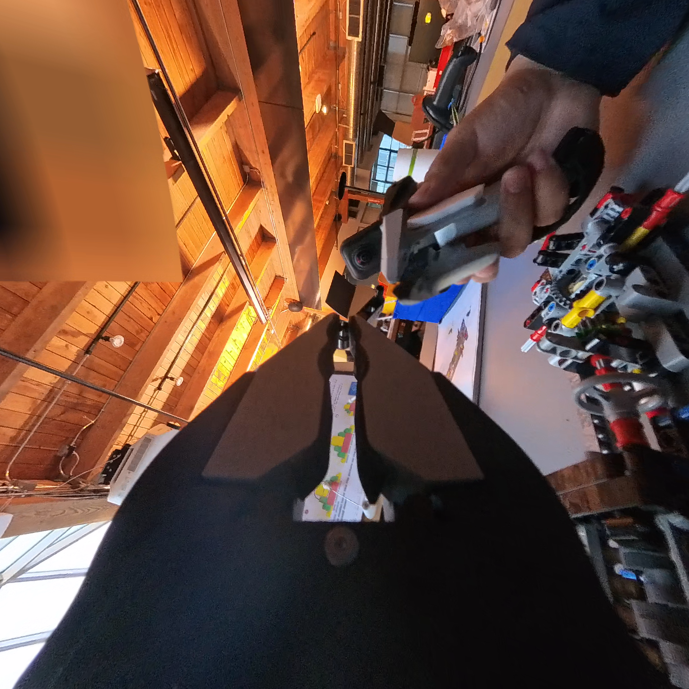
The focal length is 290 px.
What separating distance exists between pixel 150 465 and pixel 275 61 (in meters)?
4.685

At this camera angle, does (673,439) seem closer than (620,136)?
Yes

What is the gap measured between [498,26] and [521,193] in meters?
0.456

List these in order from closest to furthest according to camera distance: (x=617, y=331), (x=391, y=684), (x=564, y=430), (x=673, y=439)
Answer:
(x=391, y=684) → (x=673, y=439) → (x=617, y=331) → (x=564, y=430)

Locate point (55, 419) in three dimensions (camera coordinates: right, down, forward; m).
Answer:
(-2.673, 0.695, 2.674)

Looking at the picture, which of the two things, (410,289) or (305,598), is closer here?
(305,598)

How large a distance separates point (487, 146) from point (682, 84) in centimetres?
9.9

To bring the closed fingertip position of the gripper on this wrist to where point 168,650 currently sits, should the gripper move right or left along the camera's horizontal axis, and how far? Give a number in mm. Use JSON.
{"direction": "left", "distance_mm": 24}

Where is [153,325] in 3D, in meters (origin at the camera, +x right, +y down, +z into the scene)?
(-2.364, -0.233, 3.582)

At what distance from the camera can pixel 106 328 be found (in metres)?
2.888

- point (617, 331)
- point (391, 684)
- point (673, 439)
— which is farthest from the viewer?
point (617, 331)

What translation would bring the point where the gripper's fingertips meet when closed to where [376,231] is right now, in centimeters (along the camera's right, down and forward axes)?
(3.2, -9.4, 12.9)

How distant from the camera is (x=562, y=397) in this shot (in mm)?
189

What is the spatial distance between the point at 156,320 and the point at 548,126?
4.246 meters

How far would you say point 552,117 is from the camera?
0.181m

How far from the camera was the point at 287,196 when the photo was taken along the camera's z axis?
493.5cm

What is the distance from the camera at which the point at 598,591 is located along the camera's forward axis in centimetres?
4.8

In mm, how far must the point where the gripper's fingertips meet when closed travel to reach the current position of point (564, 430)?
155

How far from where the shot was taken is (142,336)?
3450 millimetres

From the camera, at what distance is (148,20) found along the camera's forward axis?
8.581 feet

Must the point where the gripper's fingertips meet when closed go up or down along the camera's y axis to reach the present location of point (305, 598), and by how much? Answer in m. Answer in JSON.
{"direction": "down", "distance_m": 0.054}

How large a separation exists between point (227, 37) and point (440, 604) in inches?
191.52

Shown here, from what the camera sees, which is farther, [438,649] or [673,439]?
[673,439]

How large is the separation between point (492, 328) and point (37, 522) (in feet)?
11.055

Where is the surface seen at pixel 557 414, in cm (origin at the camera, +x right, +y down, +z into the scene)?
(13.9, 4.6, 18.8)

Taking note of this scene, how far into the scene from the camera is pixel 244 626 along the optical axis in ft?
0.136

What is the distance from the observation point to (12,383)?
6.781 ft
